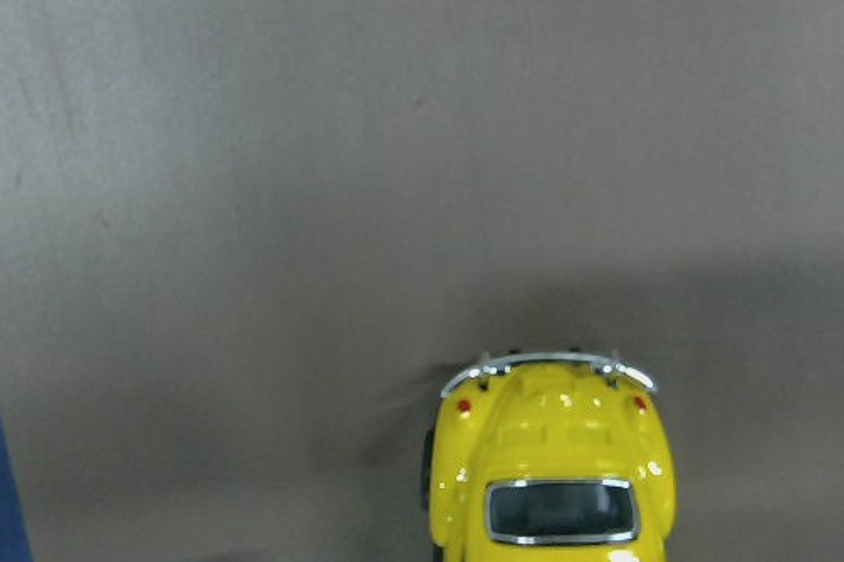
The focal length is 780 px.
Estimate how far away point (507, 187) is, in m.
0.16
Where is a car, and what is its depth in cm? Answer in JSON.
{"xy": [546, 465], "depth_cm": 13.6}
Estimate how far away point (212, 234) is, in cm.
15.9
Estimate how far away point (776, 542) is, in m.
0.17
